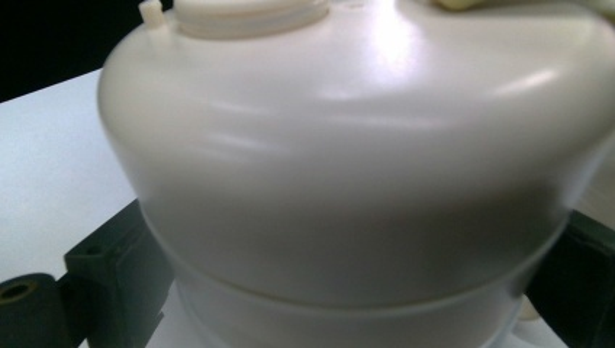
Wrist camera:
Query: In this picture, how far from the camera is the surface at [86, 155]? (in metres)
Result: 0.233 m
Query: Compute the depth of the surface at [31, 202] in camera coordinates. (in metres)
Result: 0.197 m
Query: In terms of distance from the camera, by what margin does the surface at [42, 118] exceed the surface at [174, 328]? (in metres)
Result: 0.157 m
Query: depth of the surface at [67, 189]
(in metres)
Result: 0.204 m
